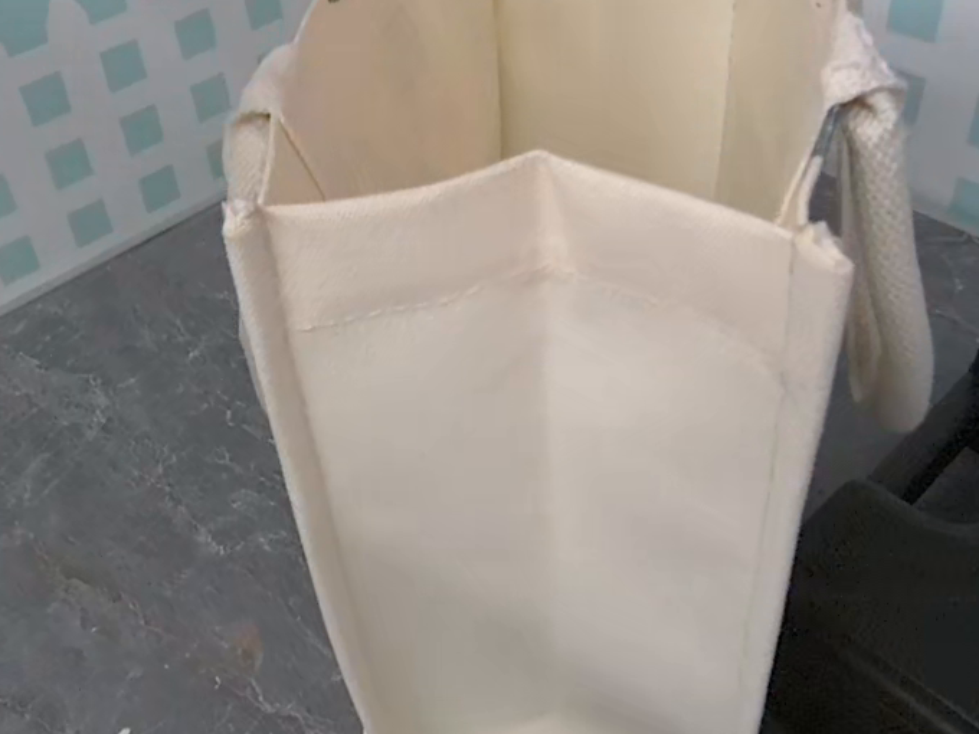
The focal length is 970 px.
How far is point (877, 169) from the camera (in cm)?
20.7
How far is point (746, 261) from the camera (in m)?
0.177
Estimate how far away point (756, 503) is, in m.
0.205
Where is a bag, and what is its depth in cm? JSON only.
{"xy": [549, 292], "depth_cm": 21.4}
